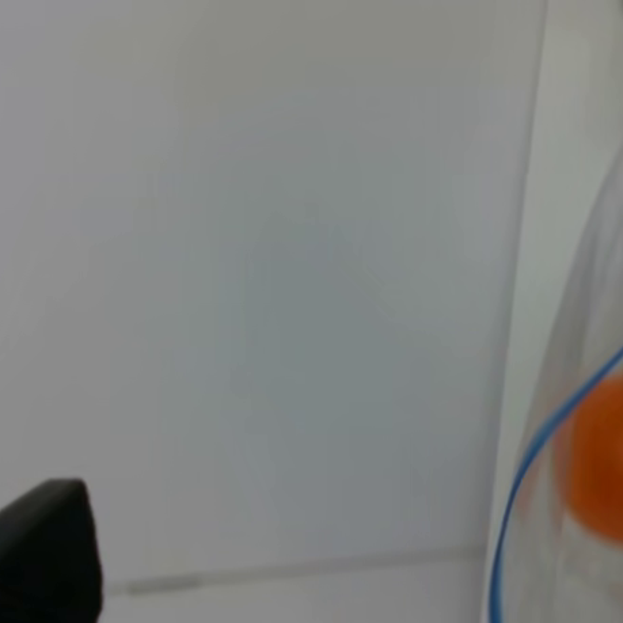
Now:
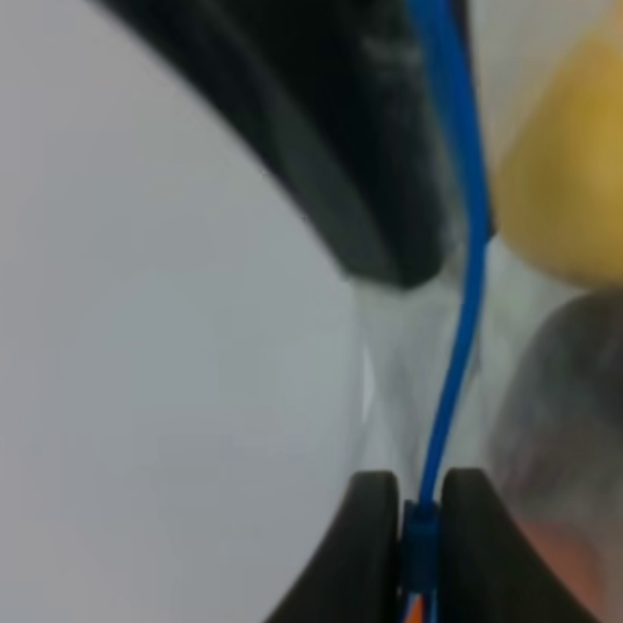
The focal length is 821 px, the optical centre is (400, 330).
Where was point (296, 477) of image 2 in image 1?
[472, 368]
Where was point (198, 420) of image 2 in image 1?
[398, 312]
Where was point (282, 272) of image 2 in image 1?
[477, 193]
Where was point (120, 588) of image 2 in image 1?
[324, 445]
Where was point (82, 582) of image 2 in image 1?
[295, 436]
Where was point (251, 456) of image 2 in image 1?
[437, 347]
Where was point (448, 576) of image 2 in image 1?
on the gripper
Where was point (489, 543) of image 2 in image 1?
on the gripper
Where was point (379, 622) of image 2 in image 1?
on the gripper
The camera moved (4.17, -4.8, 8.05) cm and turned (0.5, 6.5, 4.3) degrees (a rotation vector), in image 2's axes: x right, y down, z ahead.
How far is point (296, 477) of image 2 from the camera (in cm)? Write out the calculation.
In image 1: (472, 368)
Lens distortion: small
With the camera's turn undone = (472, 368) rotated by (-0.5, -6.5, -4.3) degrees = (382, 373)
Disparity in y = 373 − 477 = -104 px
Pixels from centre = 373 − 330 = 43 px
Depth = (focal length × move down − pixels from centre × move ahead) / disparity = (821 × (-4.8) − 43 × 8.05) / (-104) = (-3940.8 − 346.15) / (-104) = -4286.95 / (-104) = 41.2 cm
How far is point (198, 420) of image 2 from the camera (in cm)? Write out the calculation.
In image 1: (398, 312)
Lens distortion: small
With the camera's turn undone = (398, 312) rotated by (-0.5, -6.5, -4.3) degrees = (303, 323)
Disparity in x = 303 − 198 = 105 px
Pixels from centre = 303 − 400 = -97 px
Depth = (focal length × move right − pixels from centre × move ahead) / disparity = (821 × 4.17 − (-97) × 8.05) / 105 = (3423.57 − (-780.85)) / 105 = 4204.42 / 105 = 40.0 cm
